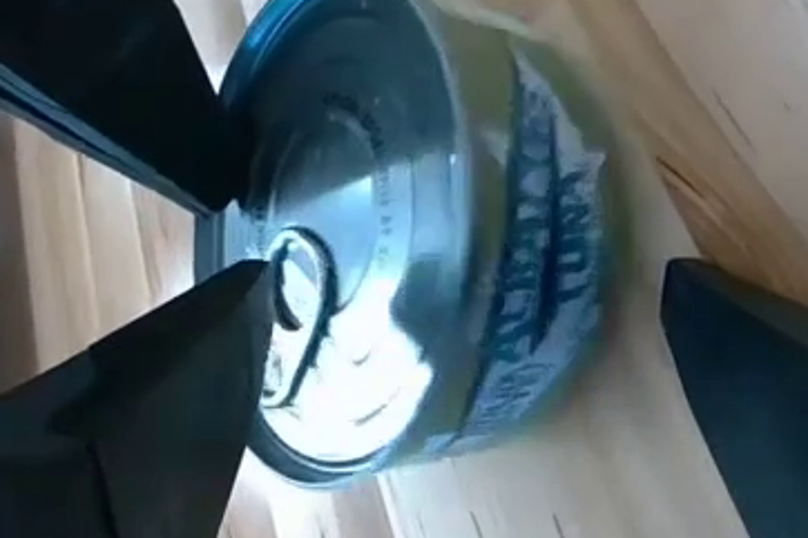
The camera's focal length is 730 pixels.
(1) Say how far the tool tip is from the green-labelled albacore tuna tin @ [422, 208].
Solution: The green-labelled albacore tuna tin @ [422, 208] lies roughly 0.6 in from the fingertips.
